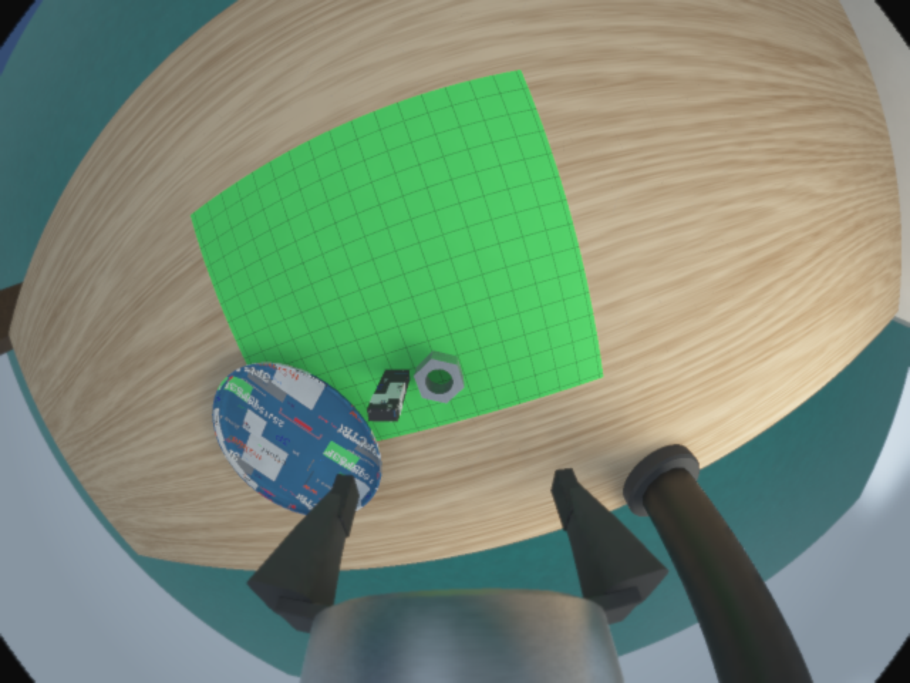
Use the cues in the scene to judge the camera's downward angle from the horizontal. 70°.
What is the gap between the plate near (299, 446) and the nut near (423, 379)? 0.054 metres.
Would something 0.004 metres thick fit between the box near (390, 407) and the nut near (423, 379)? Yes.
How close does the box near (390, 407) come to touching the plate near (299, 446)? 0.032 metres.
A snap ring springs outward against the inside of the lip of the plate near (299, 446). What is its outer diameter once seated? 0.173 metres.
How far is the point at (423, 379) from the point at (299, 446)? 0.146 metres.
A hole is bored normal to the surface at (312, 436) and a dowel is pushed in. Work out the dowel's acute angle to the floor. 90°.
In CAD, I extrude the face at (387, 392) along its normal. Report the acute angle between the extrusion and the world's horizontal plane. 0°.
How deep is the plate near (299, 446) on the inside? 0.010 metres.
